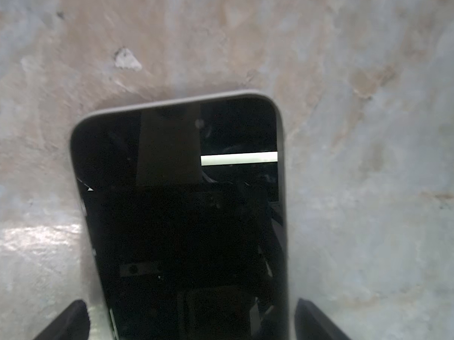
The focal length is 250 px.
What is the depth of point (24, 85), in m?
0.083
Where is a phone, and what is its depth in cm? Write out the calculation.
Position in the image: (179, 165)
Edge pixels: (93, 249), (285, 242)
Size in the image = √((285 − 93)² + (249 − 242)²) = 192 px
True size ≈ 7.5 cm
Distance = focal length × true size ÷ size in the image = 250 × 7.5 ÷ 192 = 9.8 cm
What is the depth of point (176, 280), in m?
0.098
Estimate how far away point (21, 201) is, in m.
0.091
